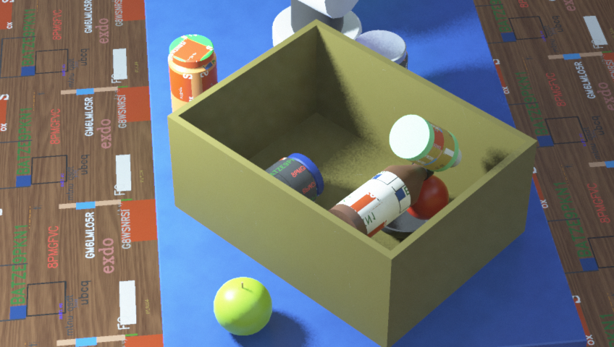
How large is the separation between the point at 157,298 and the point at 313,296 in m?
0.950

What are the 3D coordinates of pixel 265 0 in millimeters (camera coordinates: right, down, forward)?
(-70, -293, 2483)

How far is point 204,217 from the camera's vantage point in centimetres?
207.0

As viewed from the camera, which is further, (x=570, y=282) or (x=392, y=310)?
(x=570, y=282)

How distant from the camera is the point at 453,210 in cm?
186.5

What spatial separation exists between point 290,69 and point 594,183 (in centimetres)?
116.1

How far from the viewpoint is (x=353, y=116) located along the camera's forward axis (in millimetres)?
2201

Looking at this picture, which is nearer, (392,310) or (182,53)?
(392,310)

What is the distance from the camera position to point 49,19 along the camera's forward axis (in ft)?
11.609

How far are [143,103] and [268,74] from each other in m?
1.232

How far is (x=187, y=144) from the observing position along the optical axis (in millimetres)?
1999

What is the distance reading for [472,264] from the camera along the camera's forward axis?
6.537 feet

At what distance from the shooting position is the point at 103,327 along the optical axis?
281.3cm

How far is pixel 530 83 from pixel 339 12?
3.811 feet

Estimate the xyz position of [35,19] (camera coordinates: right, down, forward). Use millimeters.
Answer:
(-654, -370, 3538)

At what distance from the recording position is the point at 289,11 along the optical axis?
2400 mm

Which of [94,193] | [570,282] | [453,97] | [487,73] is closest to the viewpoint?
[453,97]
